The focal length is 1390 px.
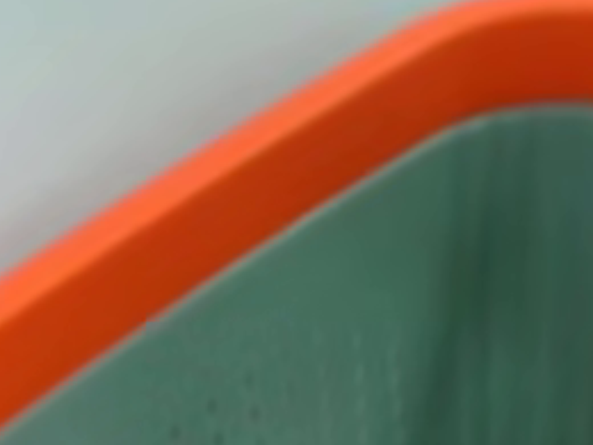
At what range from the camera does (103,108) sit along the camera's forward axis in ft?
0.899

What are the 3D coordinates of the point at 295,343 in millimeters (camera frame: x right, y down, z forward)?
(0, 26, 292)

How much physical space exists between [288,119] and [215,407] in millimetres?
62

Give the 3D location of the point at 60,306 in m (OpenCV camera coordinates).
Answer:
(-0.041, 0.015, 0.239)

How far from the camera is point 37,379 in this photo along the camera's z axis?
0.797 feet

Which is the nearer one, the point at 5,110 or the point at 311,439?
the point at 5,110

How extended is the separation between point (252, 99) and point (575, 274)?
3.39 inches

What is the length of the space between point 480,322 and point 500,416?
3.4cm

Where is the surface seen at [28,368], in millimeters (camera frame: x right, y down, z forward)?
(-47, 25, 240)

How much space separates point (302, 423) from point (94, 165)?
7.6 cm

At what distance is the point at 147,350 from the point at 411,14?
11.4 cm

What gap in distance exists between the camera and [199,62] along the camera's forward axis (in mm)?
287

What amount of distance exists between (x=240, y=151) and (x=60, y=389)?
55 millimetres

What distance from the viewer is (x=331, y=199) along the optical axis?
0.917 feet

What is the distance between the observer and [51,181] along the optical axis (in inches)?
10.69

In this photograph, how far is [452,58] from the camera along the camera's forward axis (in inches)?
11.18

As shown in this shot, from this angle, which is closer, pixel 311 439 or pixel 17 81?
pixel 17 81

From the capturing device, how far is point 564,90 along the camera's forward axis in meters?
0.295

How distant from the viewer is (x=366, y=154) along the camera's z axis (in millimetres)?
281

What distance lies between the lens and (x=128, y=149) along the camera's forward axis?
28.2 centimetres
